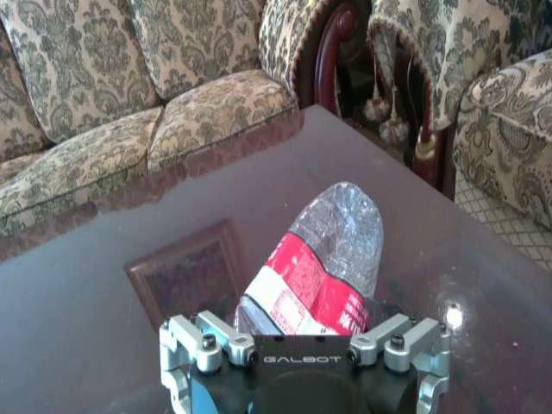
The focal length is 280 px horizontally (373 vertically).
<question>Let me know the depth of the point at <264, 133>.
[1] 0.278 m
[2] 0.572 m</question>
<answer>[2] 0.572 m</answer>
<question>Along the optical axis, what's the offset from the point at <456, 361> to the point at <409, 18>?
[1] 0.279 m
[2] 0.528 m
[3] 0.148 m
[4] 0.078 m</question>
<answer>[2] 0.528 m</answer>
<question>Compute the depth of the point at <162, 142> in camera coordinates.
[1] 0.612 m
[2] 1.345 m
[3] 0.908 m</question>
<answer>[3] 0.908 m</answer>
